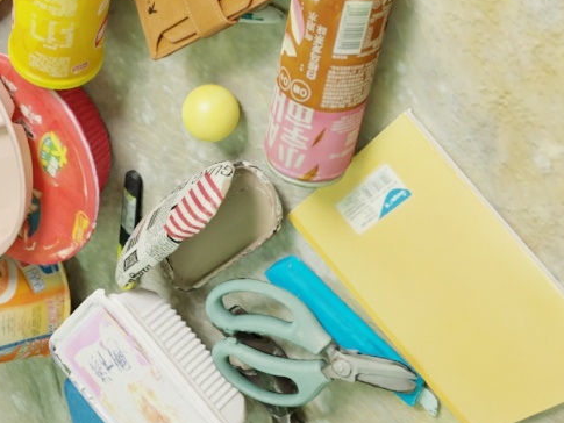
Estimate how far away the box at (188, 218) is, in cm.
80.1
